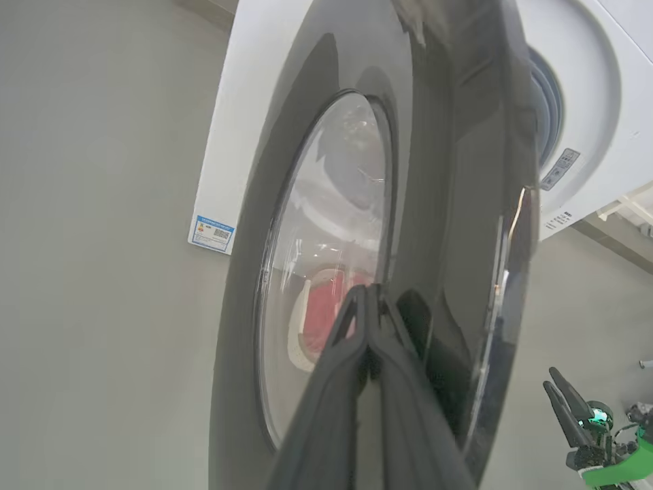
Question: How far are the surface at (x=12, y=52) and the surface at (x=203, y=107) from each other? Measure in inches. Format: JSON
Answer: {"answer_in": 15.3}

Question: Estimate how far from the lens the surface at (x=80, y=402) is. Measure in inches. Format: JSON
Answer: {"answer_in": 22.6}

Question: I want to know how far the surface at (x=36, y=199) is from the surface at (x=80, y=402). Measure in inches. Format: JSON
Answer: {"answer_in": 15.1}

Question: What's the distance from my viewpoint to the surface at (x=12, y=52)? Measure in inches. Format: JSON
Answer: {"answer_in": 29.8}

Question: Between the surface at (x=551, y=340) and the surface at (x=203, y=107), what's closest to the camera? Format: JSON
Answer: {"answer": "surface at (x=203, y=107)"}

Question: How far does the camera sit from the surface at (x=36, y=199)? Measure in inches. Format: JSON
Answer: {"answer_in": 26.3}

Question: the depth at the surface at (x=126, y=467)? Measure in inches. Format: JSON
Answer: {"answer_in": 22.0}

